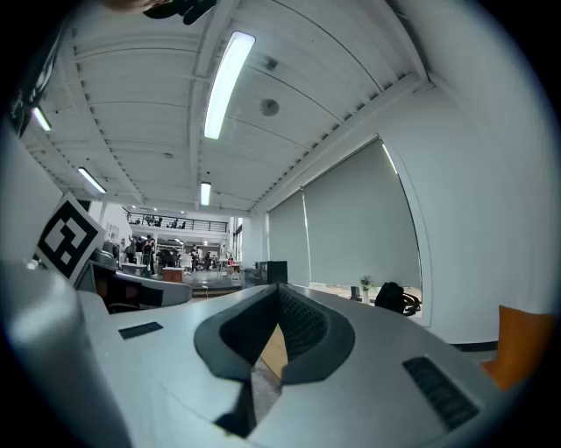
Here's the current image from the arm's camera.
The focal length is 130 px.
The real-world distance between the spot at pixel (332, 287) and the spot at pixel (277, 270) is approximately 98.0 centimeters.
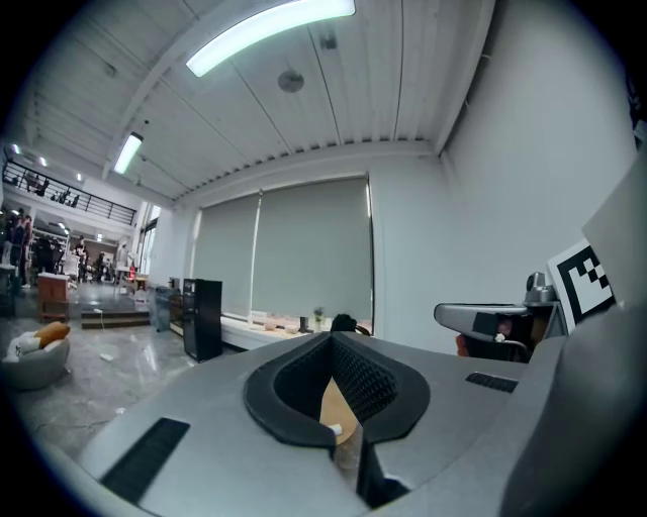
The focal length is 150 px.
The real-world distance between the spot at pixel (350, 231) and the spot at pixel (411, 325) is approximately 129.4 centimeters.
